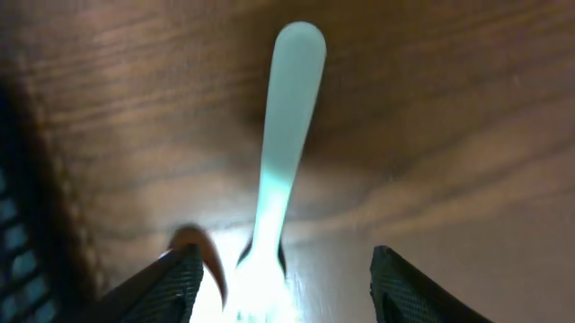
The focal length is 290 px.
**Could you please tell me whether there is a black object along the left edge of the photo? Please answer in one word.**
Yes

**What is the fingertip distance to the spot at (279,161)? [metres] A rough figure will do. Format: JSON**
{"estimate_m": 0.05}

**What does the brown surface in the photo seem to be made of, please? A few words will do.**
Wood, or a wood-look material

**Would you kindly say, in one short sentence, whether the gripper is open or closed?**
The gripper is open.

